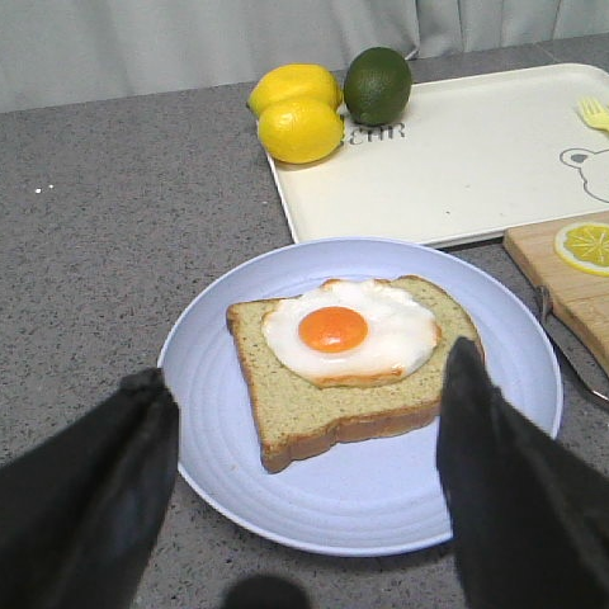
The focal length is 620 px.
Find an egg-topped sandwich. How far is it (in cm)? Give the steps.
Location: (352, 362)
Endpoints: (249, 389), (475, 331)
Apparent span = sqrt((475 - 249)^2 + (389 - 331)^2) = 233 px
Actual span ≈ 13.7 cm
Depth = focal length * actual span / apparent span = 620 * 13.7 / 233 = 36.5 cm
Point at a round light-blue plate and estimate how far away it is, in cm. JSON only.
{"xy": [220, 471], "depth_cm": 32.1}
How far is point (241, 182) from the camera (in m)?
0.559
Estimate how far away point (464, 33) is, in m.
0.755
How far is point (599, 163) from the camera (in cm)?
55.1
